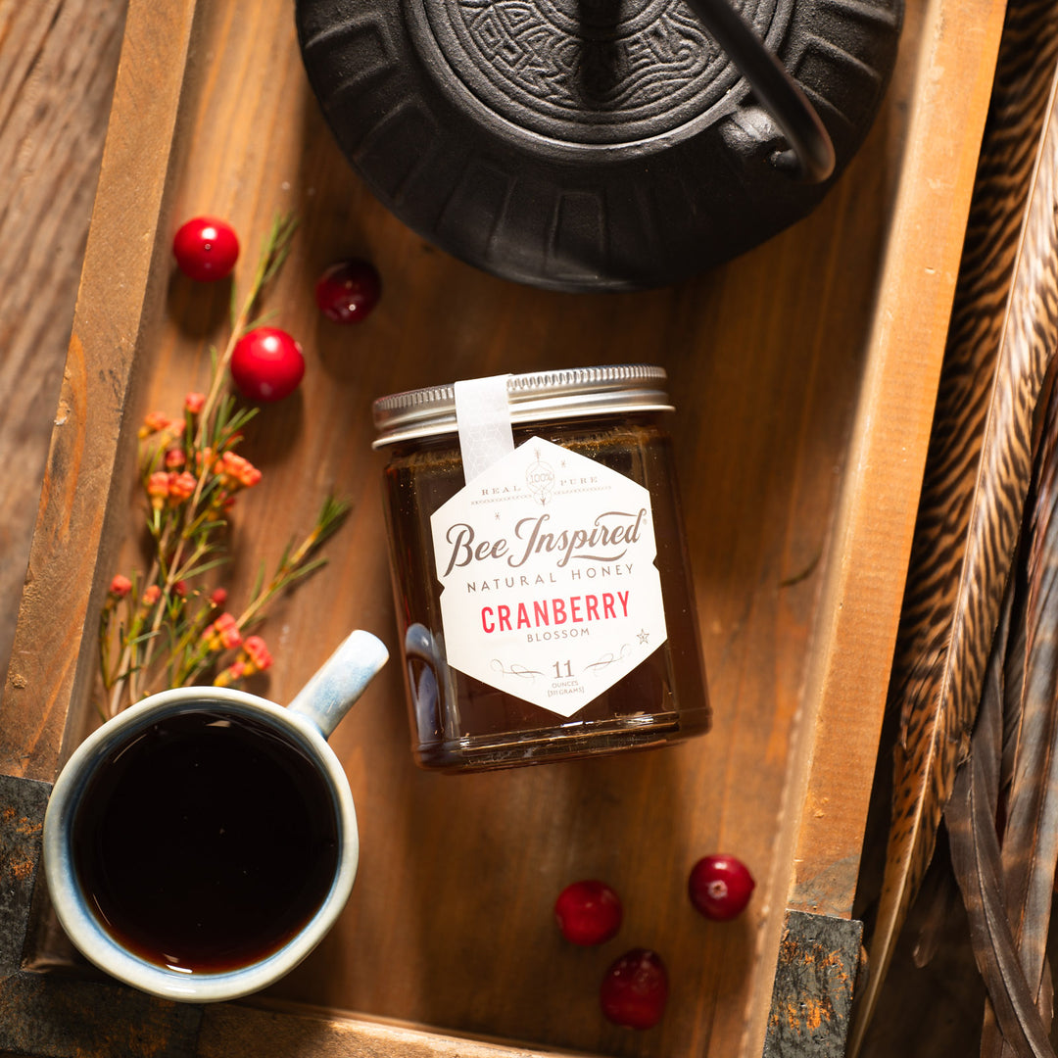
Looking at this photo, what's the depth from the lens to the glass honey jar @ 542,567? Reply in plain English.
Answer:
It's roughly 36.1 centimetres from the lens.
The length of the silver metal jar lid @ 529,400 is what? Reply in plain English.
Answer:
Looks like 7.1 centimetres.
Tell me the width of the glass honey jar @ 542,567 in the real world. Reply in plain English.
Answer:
6.9 centimetres wide.
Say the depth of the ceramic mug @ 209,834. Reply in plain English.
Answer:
The depth is 37.6 centimetres.
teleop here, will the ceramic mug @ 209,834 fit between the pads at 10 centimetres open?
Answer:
yes
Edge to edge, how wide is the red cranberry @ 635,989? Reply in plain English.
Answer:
Roughly 1.7 centimetres.
